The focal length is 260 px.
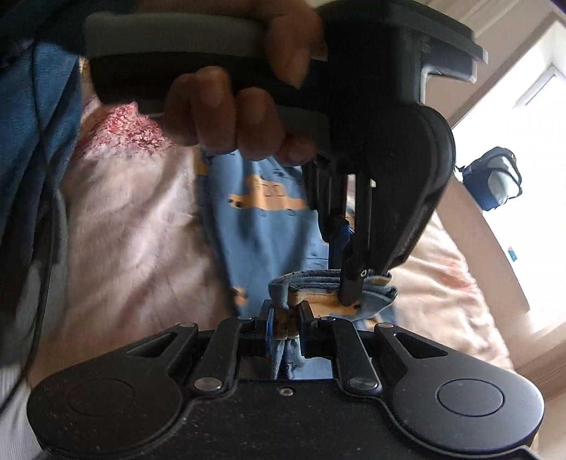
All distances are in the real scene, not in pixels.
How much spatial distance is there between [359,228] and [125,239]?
15.6 centimetres

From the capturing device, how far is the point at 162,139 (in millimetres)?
230

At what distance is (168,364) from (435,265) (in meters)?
0.429

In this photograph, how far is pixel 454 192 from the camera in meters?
1.396

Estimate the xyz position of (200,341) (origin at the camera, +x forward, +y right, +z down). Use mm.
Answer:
(82, -30, 34)

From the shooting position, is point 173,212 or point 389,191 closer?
point 389,191

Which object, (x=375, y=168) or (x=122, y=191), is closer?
(x=375, y=168)

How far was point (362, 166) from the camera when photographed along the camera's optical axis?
0.378ft

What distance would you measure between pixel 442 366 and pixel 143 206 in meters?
0.210

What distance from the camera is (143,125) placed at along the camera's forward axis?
223 millimetres

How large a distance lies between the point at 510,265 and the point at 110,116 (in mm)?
1827

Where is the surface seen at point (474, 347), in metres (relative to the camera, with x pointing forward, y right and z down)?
(0.328, 0.305, 0.170)

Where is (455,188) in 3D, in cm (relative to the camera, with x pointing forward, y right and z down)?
(139.0, 105.2, -34.4)

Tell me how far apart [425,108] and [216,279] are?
0.170 m

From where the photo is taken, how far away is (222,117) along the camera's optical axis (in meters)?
0.091

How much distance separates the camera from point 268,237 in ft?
0.766

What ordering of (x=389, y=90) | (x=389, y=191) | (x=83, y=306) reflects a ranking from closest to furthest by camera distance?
1. (x=389, y=90)
2. (x=389, y=191)
3. (x=83, y=306)

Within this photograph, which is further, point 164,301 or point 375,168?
point 164,301

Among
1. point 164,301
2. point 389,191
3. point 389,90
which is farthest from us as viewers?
point 164,301

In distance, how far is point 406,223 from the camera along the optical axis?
10.1 cm

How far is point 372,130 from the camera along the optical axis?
98mm

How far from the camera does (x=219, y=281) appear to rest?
0.189 meters

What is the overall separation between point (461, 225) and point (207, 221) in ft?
5.365
